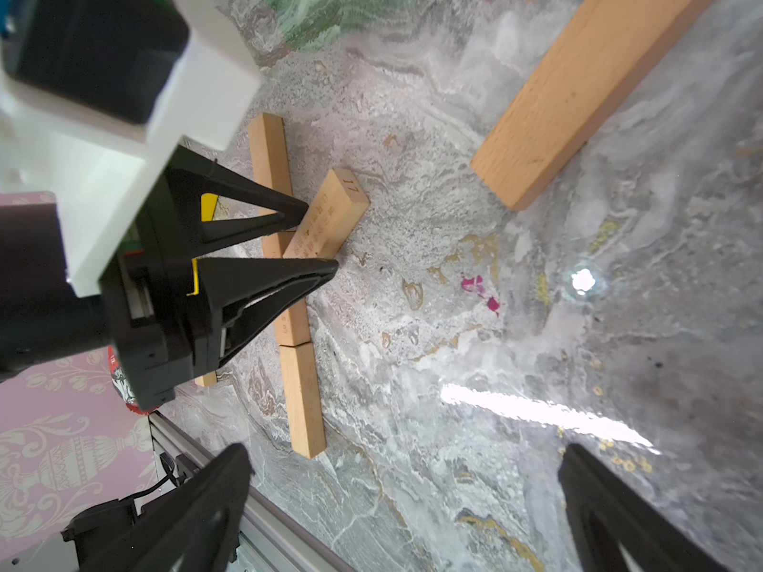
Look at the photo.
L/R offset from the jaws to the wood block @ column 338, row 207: Left by 3.5 centimeters
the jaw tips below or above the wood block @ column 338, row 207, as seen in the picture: Below
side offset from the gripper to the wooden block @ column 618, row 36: Right by 6.0 centimeters
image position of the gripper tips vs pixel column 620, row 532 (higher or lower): Higher
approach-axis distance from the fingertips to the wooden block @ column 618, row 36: 4.7 centimeters
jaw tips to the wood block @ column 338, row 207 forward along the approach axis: 11.0 centimeters
